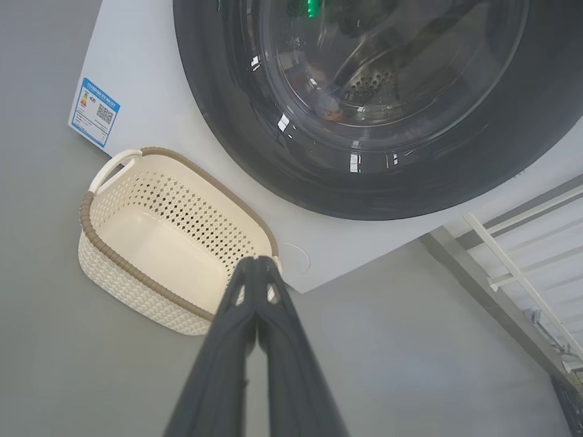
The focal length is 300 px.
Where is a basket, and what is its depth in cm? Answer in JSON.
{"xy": [171, 229], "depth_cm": 55.3}
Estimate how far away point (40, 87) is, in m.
0.526
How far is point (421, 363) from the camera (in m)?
0.859
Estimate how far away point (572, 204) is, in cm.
123.7
